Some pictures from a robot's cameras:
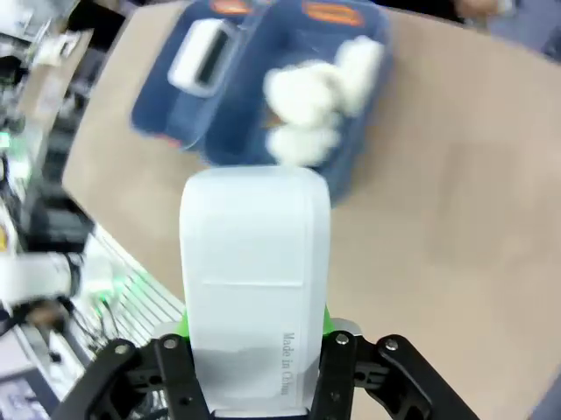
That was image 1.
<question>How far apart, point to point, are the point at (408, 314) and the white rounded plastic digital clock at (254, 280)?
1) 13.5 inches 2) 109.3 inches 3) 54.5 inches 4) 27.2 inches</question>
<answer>1</answer>
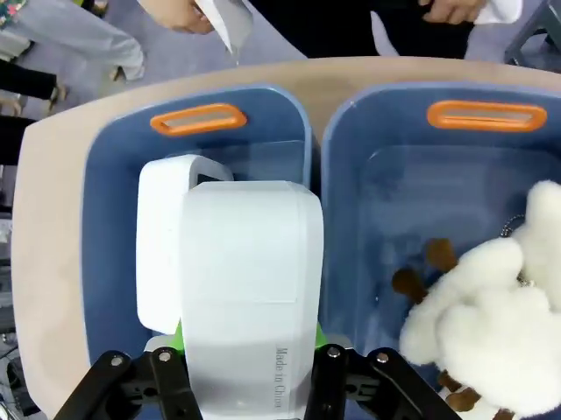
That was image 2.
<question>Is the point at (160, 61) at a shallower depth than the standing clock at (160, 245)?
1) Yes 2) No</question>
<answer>2</answer>
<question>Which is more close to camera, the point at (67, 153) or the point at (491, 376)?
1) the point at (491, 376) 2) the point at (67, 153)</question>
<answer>1</answer>
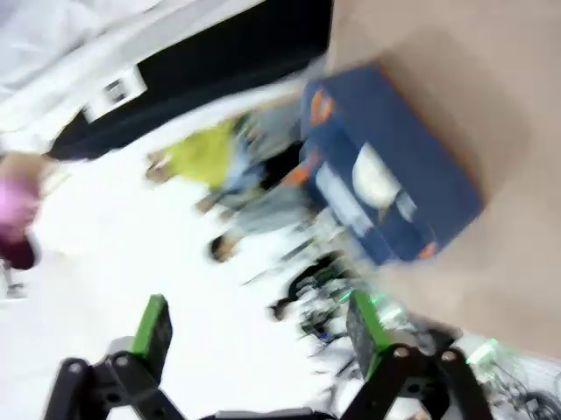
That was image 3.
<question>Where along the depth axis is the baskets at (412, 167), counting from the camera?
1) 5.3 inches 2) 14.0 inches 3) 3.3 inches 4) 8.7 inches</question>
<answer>2</answer>
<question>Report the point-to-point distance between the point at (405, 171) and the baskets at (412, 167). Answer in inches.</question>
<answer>0.5 inches.</answer>
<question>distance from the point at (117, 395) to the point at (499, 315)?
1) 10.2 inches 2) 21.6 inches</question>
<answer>2</answer>
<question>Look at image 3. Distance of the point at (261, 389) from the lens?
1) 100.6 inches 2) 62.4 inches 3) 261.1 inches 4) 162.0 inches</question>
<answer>4</answer>
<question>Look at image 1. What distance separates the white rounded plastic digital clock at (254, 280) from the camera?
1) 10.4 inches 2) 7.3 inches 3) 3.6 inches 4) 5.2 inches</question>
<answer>3</answer>
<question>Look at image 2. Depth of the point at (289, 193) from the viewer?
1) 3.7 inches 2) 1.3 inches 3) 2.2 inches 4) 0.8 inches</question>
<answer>1</answer>
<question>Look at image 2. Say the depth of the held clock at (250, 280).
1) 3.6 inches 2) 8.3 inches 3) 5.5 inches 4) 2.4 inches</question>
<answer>1</answer>
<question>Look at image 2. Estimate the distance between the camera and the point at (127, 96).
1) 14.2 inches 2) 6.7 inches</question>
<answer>1</answer>
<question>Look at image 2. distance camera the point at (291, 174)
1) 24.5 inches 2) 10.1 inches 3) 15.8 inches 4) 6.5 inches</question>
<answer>2</answer>
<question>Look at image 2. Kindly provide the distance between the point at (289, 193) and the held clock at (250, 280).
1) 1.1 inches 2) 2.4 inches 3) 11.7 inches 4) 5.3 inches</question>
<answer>1</answer>
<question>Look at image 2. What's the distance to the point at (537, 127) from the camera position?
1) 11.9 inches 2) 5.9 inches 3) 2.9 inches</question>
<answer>2</answer>
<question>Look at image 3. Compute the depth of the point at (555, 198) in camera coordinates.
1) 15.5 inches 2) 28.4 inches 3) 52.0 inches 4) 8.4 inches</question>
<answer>4</answer>
